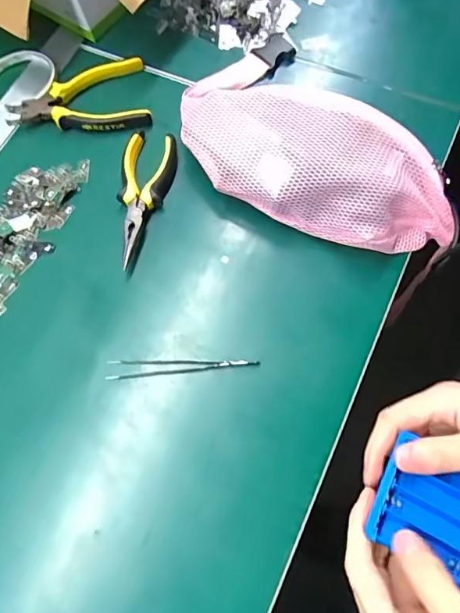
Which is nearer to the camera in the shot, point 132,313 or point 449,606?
point 449,606

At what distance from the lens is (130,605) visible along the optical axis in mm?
372

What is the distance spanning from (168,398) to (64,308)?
134 mm

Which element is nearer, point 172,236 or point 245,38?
point 172,236

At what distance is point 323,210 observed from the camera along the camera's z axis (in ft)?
1.37

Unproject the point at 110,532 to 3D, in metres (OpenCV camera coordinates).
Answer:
(-0.095, 0.178, 0.390)

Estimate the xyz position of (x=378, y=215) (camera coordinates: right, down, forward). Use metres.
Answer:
(0.131, -0.080, 0.410)

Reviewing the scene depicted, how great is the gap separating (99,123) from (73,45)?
0.431 feet

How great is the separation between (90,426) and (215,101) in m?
0.32

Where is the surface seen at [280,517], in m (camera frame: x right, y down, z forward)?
(0.040, 0.165, 0.386)

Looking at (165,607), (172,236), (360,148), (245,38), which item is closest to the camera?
(165,607)

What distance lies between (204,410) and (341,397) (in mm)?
118

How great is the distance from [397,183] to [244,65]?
0.755 feet

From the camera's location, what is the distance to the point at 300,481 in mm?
396

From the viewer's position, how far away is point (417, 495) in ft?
1.00

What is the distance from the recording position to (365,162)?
0.41m

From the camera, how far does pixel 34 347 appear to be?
44.2 cm

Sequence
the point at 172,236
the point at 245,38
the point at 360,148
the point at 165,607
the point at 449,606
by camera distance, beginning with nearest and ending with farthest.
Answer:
the point at 449,606 → the point at 165,607 → the point at 360,148 → the point at 172,236 → the point at 245,38

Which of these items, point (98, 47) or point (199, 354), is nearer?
point (199, 354)

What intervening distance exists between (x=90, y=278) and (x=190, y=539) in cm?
24.4

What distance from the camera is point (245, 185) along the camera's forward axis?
1.407 feet

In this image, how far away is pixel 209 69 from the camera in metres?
0.52

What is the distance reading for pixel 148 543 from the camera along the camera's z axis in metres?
0.38
